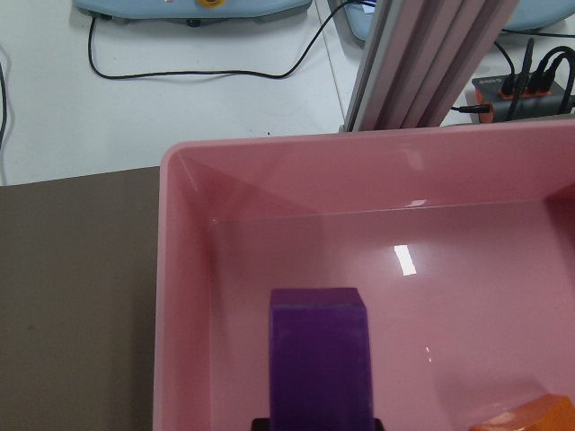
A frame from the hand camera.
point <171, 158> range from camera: 23.0 cm
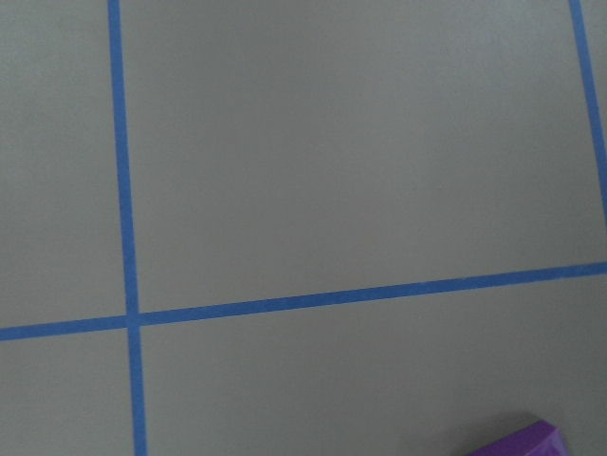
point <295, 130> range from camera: 36.7 cm
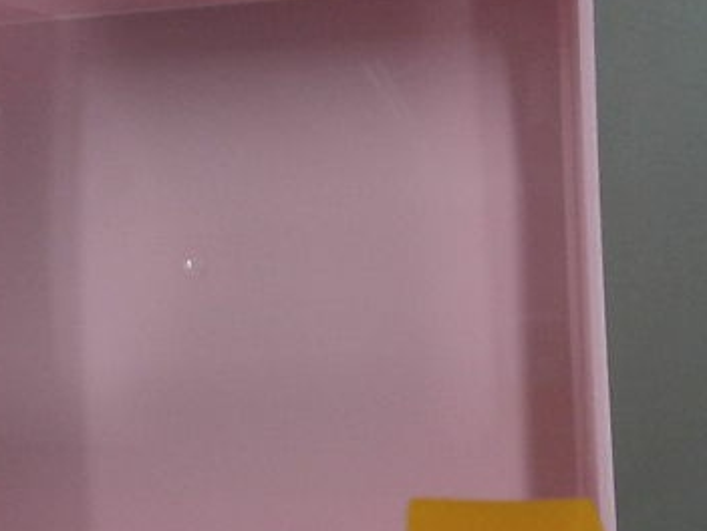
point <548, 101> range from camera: 35.7 cm
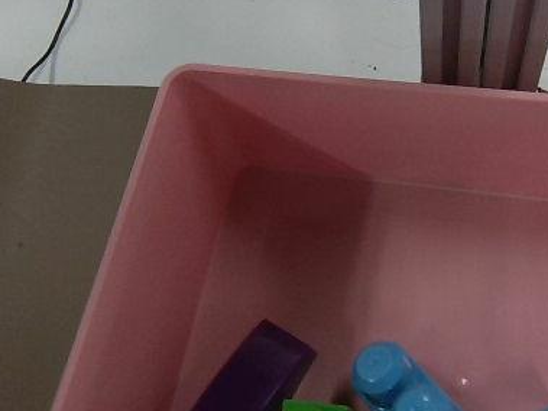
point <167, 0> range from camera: 62.9 cm
